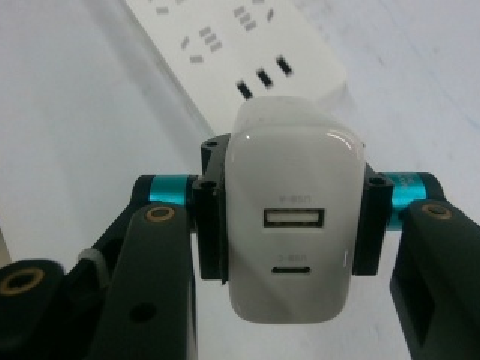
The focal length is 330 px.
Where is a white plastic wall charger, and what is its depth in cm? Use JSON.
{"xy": [294, 161], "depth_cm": 7.9}
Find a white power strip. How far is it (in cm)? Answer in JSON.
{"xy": [243, 50], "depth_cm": 19.6}
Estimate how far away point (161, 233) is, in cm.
7.0
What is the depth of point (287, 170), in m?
0.080
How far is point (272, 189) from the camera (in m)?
0.081
